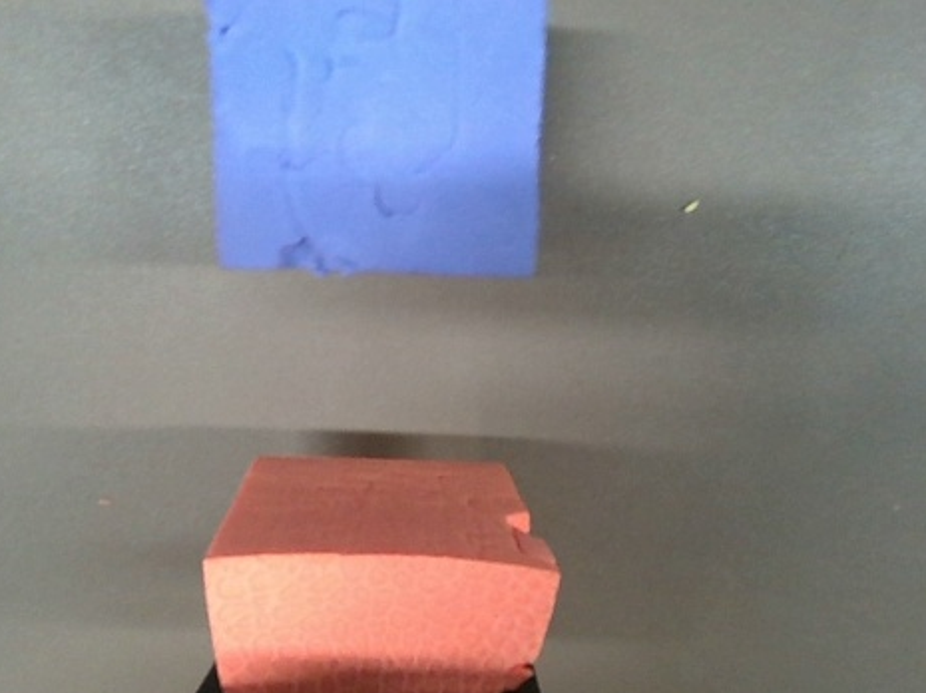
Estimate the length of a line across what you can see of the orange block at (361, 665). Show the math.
Actual size: about 5.4 cm
Endpoints: (218, 665), (530, 665)
Size in the image = 530 - 218 = 312 px
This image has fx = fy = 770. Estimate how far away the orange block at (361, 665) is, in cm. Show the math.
Distance = focal length * actual size / size in the image = 770 * 5.4 / 312 = 13.3 cm
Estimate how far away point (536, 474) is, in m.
0.223
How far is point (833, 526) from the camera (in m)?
0.227
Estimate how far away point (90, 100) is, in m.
0.194
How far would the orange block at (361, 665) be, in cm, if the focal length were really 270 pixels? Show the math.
Distance = focal length * actual size / size in the image = 270 * 5.4 / 312 = 4.7 cm
